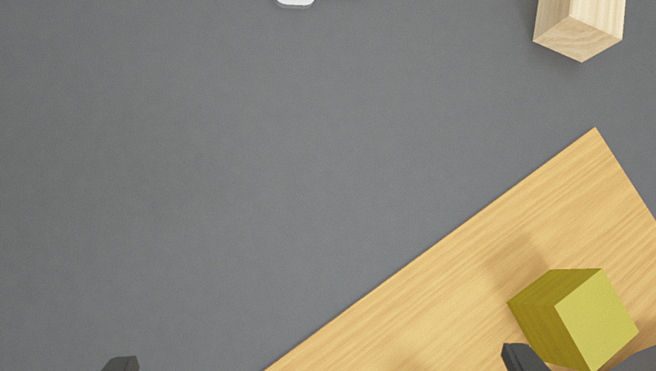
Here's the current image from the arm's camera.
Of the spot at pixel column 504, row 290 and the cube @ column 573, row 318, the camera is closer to the cube @ column 573, row 318.
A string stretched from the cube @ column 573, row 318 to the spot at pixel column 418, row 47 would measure 152 millimeters.
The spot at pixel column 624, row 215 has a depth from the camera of 260 millimeters.
